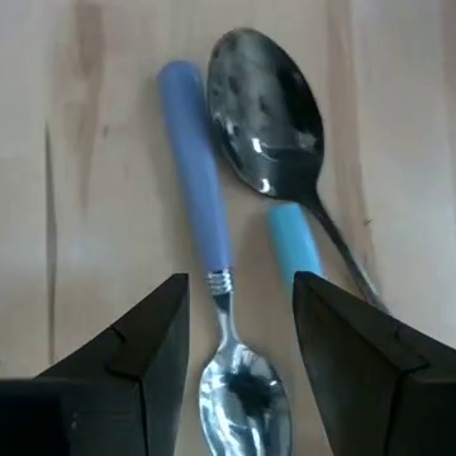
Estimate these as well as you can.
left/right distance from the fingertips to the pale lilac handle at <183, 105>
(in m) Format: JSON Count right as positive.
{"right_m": -0.022}

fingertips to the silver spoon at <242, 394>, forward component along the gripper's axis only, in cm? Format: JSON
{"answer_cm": 2.7}

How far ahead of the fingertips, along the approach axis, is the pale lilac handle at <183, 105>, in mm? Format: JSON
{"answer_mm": 73}

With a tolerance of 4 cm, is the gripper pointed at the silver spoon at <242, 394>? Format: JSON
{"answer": false}

